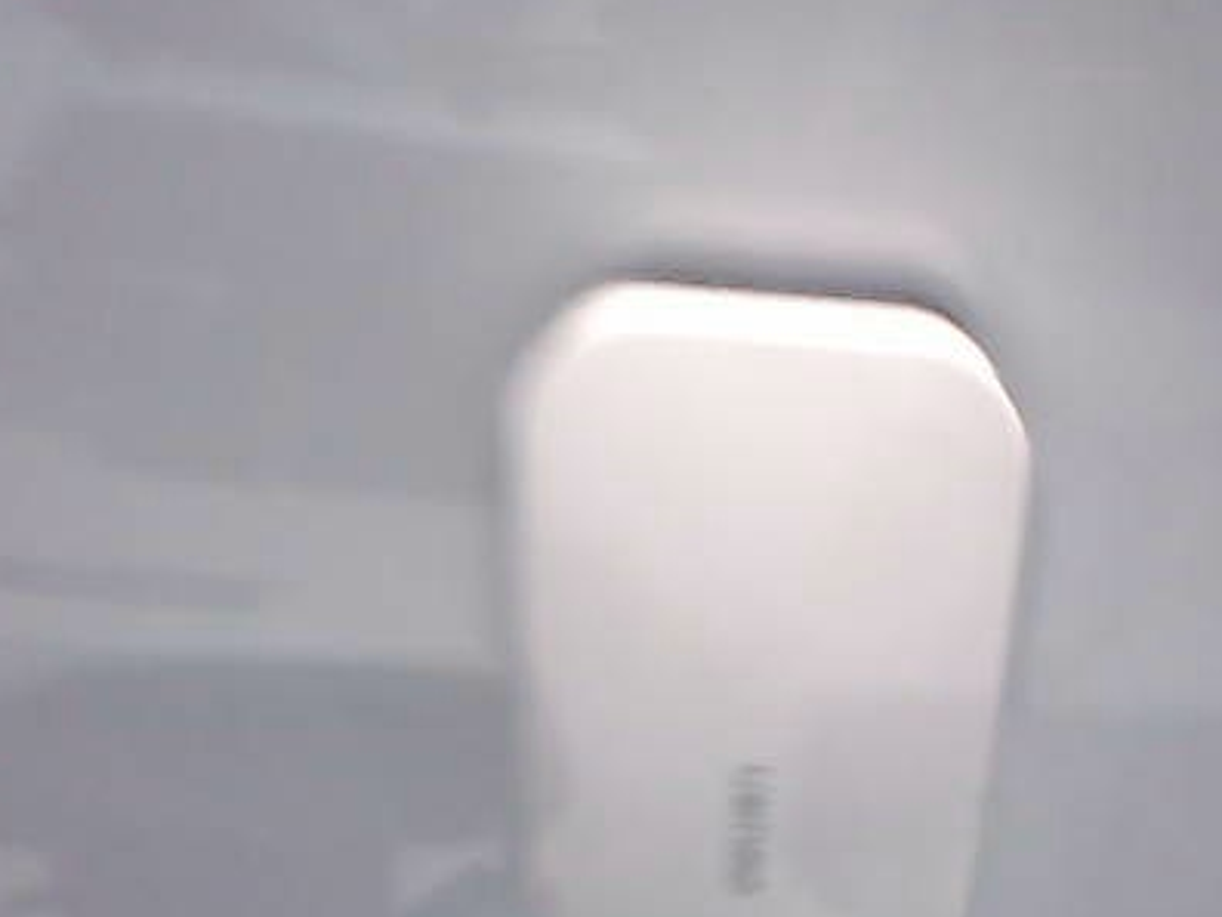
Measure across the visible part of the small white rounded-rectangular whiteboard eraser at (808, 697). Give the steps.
Physical span: about 6.6 cm
Endpoints: (524, 673), (994, 714)
Apparent span = sqrt((994 - 524)^2 + (714 - 673)^2) = 472 px
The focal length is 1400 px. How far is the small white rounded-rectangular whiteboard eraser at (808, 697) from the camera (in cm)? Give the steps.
Depth = focal length * physical span / apparent span = 1400 * 6.6 / 472 = 19.6 cm
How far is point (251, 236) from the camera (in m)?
0.174
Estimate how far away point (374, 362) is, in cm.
18.3
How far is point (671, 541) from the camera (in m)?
0.180
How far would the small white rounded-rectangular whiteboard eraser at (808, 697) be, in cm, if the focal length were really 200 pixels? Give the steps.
Depth = focal length * physical span / apparent span = 200 * 6.6 / 472 = 2.8 cm
